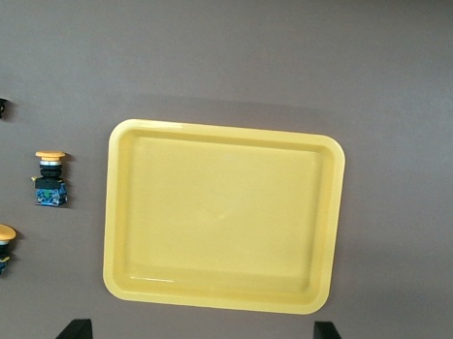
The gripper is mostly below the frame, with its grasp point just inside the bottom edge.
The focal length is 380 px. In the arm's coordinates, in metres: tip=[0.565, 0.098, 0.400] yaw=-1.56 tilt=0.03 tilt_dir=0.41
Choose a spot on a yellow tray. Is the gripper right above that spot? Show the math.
Yellow tray: pixel (222, 214)
Going straight down, the gripper lands at: (226, 210)
Error right in the picture ≈ -0.005 m
Error up in the picture ≈ -0.006 m
Picture right, in the arm's axes = (cos(yaw), sin(yaw)) = (cos(-1.56), sin(-1.56)) = (0.011, -1.000)
Picture up, in the arm's axes = (-sin(yaw), cos(yaw)) = (1.000, 0.011)
Move = error right × picture right + error up × picture up = -0.005 × (0.011, -1.000) + (-0.006) × (1.000, 0.011) = (-0.006, 0.005) m
New position = tip + move = (0.565, 0.098) + (-0.006, 0.005) = (0.559, 0.103) m
Distance to move = √((-0.006)² + 0.005²) = 0.008 m
Lined up (within 0.02 m)? 0.008 < 0.02, so yes
